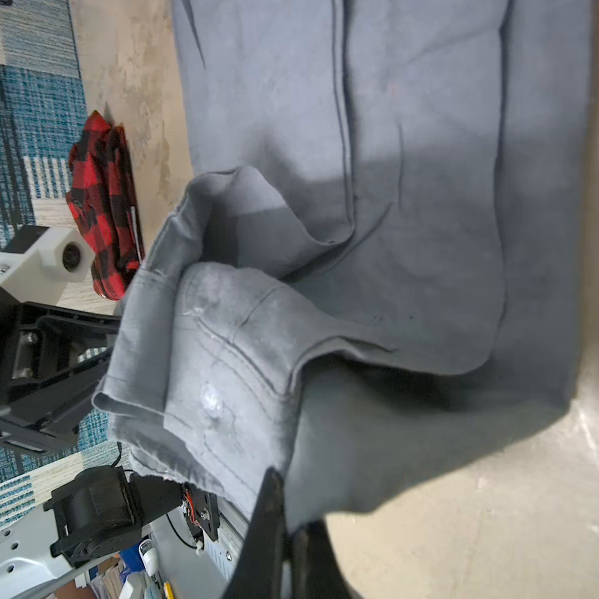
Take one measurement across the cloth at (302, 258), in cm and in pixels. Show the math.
True size ≈ 15.0 cm
Edges: (151, 252), (577, 269)
Size in pixels = √((577 − 151)² + (269 − 252)²) = 426 px
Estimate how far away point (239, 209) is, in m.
0.162
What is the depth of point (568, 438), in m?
0.114
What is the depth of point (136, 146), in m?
0.412
